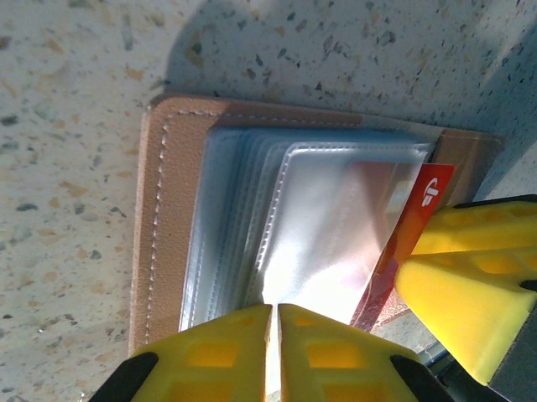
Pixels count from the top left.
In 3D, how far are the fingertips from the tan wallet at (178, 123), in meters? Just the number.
0.061
